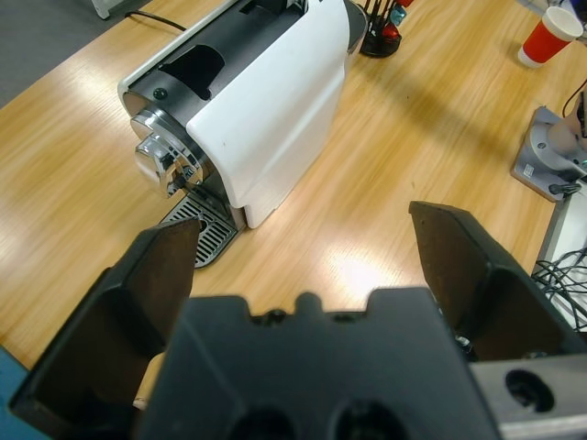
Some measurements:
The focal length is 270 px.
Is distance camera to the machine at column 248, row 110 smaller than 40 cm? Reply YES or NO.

YES

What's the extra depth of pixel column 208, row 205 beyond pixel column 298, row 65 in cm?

11.2

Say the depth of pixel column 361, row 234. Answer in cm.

40.0

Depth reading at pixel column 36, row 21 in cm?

133.9

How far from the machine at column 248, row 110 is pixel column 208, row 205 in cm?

16.2

